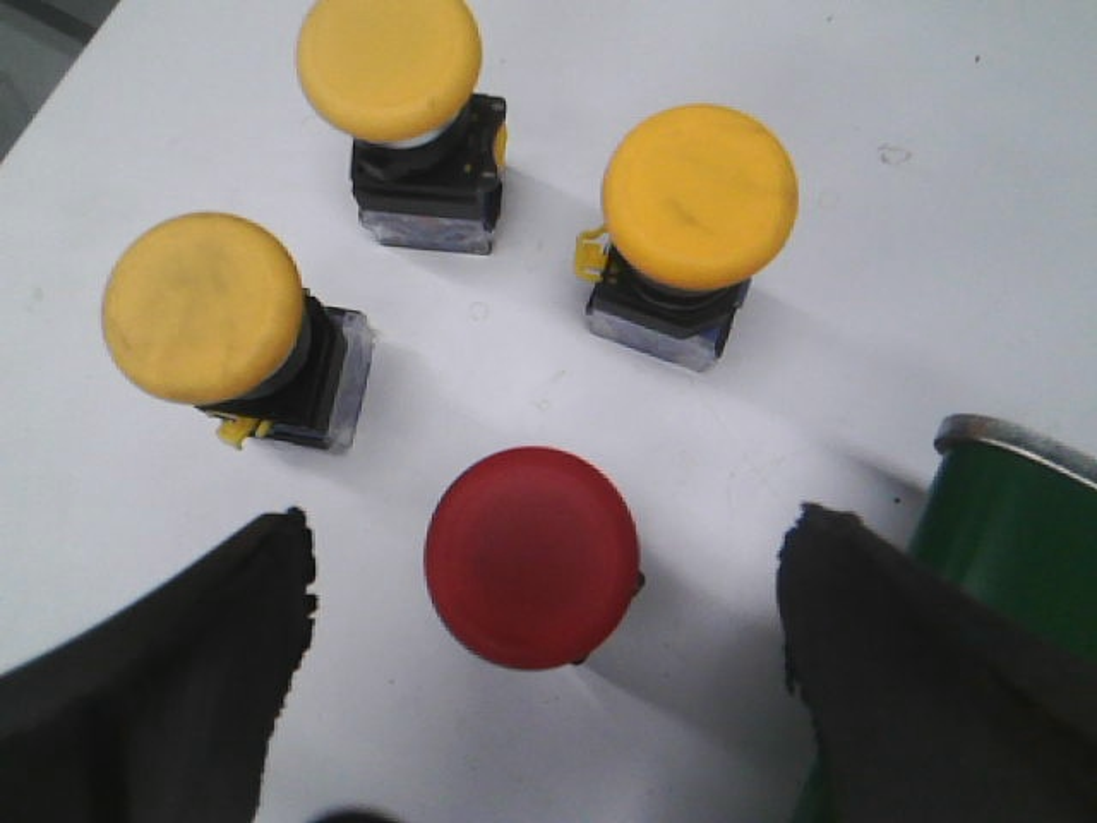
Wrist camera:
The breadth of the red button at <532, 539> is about 0.04 m.
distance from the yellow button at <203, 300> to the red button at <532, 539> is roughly 0.08 m
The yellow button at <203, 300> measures 0.04 m across.
